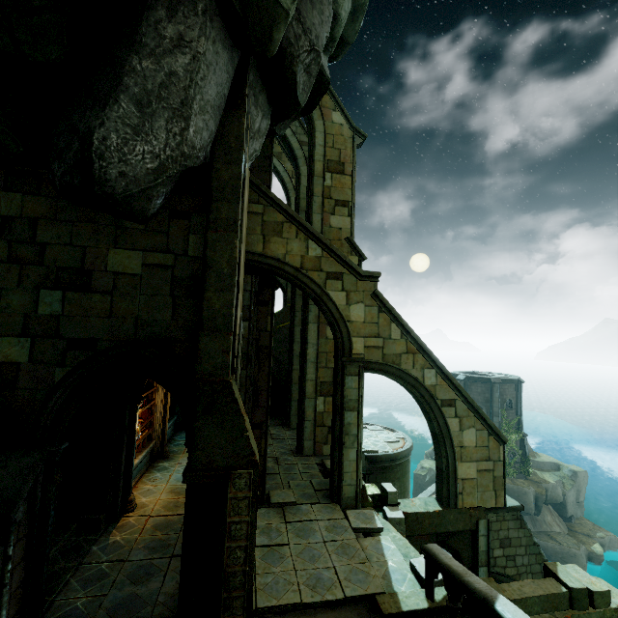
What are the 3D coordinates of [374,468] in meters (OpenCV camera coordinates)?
(3.09, 7.57, 14.63)

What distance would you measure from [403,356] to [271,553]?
671 cm

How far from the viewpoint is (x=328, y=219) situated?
14938 mm

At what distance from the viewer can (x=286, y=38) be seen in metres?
6.52

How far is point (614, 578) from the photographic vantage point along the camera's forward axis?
28.5 meters

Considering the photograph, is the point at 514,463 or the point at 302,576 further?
the point at 514,463

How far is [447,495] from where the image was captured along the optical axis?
10609mm

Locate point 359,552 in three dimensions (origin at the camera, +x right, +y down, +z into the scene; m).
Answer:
(1.25, 6.00, 7.60)

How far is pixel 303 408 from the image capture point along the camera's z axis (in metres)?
13.9

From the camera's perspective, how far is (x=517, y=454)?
32.0 m

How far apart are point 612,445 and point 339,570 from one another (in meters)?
104

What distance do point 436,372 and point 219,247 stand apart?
8618 mm

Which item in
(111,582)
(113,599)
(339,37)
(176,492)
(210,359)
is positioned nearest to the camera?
(210,359)

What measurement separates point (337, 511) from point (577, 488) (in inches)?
1489

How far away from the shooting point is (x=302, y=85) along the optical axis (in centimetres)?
761

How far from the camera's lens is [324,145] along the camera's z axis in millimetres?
15156

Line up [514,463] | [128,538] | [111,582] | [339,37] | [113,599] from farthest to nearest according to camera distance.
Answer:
[514,463] → [339,37] → [128,538] → [111,582] → [113,599]

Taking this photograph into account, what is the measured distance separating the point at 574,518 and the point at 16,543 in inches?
1756

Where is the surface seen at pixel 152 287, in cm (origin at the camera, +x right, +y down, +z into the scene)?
(-280, -39, 551)

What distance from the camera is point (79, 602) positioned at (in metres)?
6.03

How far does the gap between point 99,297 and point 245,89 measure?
189 inches

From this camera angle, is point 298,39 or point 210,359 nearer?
point 210,359

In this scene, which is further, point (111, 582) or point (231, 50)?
point (111, 582)
